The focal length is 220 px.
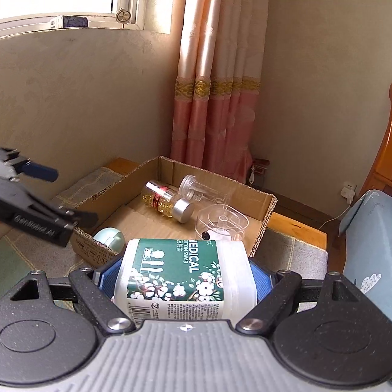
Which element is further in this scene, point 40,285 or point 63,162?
point 63,162

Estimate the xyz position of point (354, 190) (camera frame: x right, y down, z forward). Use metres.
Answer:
(0.973, -0.047, 1.132)

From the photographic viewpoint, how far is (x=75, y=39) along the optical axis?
32.3 centimetres

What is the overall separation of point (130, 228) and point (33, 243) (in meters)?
0.191

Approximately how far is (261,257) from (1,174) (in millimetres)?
386

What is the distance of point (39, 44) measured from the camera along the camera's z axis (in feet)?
0.857

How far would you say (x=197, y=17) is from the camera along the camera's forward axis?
0.488 metres

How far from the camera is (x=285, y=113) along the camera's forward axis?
1.151 m

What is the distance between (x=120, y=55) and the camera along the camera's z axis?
454 millimetres

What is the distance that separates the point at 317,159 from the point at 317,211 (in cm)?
36.6

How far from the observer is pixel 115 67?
0.460 meters

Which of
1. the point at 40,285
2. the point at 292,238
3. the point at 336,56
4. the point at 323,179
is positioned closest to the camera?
the point at 40,285

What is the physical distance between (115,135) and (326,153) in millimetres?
1131

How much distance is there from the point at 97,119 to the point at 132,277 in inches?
19.31

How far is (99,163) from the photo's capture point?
1.803 ft

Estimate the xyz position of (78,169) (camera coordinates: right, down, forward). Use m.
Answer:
(-0.281, -0.068, 0.485)

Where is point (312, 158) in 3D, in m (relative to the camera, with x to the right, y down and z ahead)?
(0.693, -0.228, 1.195)

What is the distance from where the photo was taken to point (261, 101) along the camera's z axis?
117.9cm

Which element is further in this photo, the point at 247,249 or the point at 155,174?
the point at 155,174

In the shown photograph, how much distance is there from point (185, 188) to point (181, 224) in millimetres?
64

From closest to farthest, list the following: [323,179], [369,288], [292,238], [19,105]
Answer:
[19,105] < [292,238] < [369,288] < [323,179]

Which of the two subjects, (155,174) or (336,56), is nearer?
(155,174)

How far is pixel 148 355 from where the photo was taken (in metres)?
0.042
